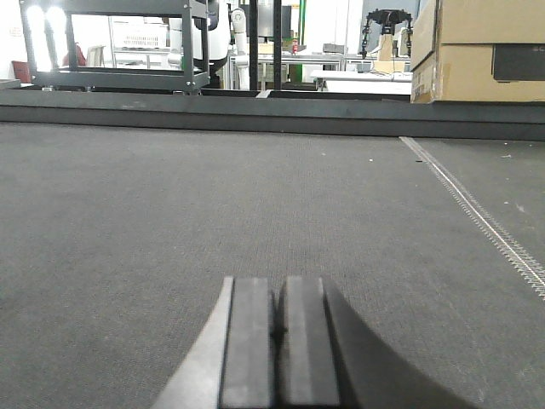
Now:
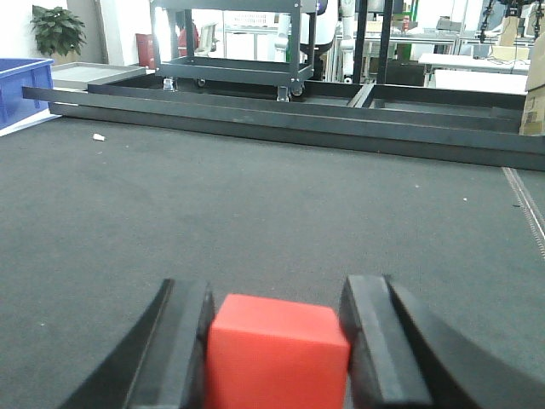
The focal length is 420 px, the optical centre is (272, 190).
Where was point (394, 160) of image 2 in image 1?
[299, 137]
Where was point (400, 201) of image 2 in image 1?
[309, 166]
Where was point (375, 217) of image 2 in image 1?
[285, 179]
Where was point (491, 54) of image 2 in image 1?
[373, 69]
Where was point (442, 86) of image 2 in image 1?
[334, 91]
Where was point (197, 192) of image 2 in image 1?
[79, 172]
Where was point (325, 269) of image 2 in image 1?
[236, 225]
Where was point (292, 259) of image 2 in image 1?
[197, 220]
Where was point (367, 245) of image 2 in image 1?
[280, 202]
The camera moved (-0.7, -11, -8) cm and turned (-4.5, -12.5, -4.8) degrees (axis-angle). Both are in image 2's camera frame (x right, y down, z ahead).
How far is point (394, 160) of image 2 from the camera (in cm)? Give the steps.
Match in image 1: (299, 137)
Lens distortion: small
With the camera's turn undone = (299, 137) rotated by (4.5, 12.5, 4.8) degrees = (401, 107)
Parallax in y = 107 - 160 = -53 px
Pixels from centre = 107 - 190 = -83 px
Depth = (focal length · move down - pixels from centre · move ahead) / parallax = (420 · (-11) - (-83) · (-8)) / (-53) = (-4620 - 664) / (-53) = -5284 / (-53) = 99.7 cm
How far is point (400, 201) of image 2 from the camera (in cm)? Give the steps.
Match in image 1: (309, 166)
Lens distortion: small
With the camera's turn undone = (309, 166) rotated by (4.5, 12.5, 4.8) degrees = (409, 138)
Parallax in y = 138 - 201 = -63 px
Pixels from centre = 138 - 190 = -52 px
Depth = (focal length · move down - pixels from centre · move ahead) / parallax = (420 · (-11) - (-52) · (-8)) / (-63) = (-4620 - 416) / (-63) = -5036 / (-63) = 79.9 cm
